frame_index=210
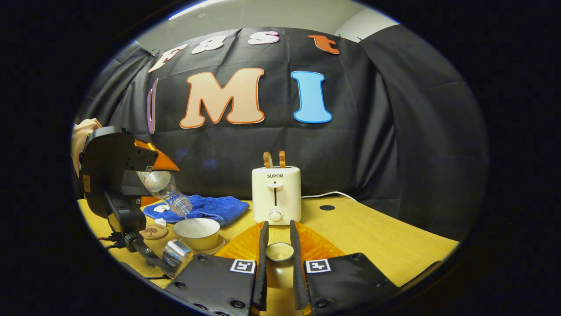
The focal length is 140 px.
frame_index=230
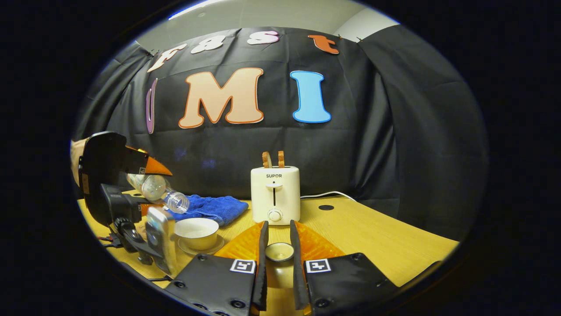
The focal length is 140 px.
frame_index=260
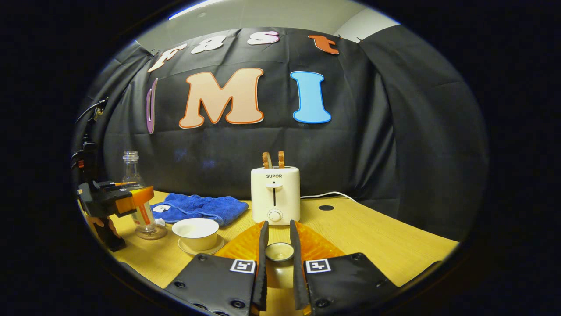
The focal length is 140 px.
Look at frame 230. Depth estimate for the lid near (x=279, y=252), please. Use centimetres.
9.0

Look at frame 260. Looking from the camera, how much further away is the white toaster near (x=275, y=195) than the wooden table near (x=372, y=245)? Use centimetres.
15.0

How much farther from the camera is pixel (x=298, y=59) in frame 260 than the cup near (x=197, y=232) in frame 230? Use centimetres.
37.3

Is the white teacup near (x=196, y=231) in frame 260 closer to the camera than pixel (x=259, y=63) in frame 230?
yes

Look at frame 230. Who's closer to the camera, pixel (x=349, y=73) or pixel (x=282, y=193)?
pixel (x=282, y=193)

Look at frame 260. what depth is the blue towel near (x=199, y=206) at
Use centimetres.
37.7

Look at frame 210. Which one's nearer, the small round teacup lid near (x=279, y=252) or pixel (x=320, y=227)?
small round teacup lid near (x=279, y=252)

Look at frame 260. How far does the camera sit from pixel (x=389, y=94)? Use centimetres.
52.4

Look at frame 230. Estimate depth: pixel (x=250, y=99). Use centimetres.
53.5

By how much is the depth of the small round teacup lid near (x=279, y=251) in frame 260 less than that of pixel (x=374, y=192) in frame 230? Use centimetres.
49.3

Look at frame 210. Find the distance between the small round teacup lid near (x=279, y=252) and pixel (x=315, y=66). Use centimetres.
82.8

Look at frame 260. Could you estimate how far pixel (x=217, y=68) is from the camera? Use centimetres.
51.0

